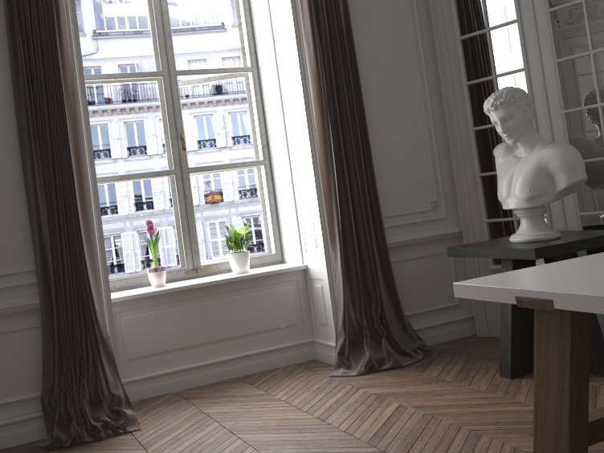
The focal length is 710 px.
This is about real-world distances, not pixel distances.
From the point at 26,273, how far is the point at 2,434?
90cm

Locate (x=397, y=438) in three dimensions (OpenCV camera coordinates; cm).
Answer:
(44, 99, 343)

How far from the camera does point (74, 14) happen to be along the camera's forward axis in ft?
13.8

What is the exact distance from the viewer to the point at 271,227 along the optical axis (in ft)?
18.3

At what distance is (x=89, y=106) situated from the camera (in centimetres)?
770

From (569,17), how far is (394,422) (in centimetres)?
275

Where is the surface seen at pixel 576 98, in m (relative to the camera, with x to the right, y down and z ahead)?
(1.74, -0.82, 4.57)

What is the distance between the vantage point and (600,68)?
14.5 ft

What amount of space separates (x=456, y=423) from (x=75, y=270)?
223 cm

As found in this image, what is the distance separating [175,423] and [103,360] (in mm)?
550

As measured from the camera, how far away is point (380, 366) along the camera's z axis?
473 centimetres

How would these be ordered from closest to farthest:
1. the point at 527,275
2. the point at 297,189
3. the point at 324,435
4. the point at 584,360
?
1. the point at 584,360
2. the point at 527,275
3. the point at 324,435
4. the point at 297,189

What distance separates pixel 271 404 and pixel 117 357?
38.0 inches

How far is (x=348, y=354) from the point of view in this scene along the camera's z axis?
4.80m

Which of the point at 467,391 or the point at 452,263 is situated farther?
the point at 452,263

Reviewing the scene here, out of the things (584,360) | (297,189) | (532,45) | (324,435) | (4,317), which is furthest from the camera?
(297,189)

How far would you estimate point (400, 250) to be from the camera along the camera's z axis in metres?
5.20

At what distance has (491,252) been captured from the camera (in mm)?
4151

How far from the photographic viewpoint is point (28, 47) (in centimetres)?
406

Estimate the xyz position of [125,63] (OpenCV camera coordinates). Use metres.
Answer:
(-2.01, -1.85, 7.88)

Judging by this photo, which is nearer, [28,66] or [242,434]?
[242,434]

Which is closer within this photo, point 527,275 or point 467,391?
point 527,275

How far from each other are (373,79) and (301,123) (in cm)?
65
